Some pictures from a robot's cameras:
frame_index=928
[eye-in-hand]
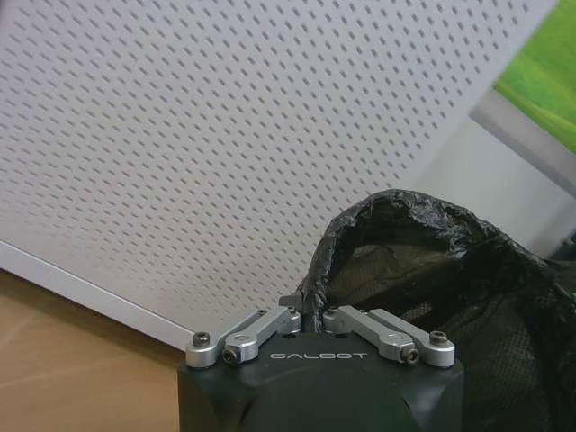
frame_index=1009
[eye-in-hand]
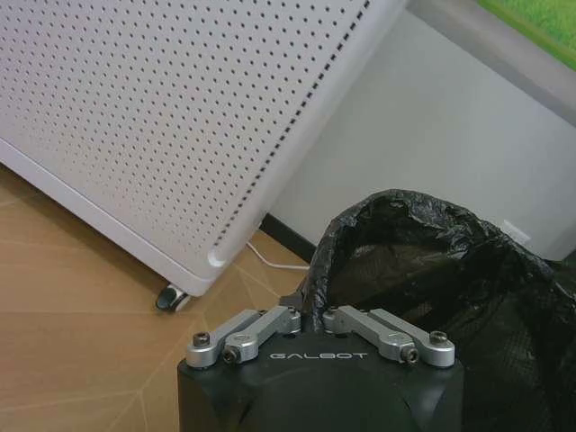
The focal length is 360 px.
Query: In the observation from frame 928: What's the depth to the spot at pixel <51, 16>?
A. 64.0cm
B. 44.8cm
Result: B.
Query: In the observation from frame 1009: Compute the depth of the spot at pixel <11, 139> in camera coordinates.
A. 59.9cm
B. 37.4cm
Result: A.
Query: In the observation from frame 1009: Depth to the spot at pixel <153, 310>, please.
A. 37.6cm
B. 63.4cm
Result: B.
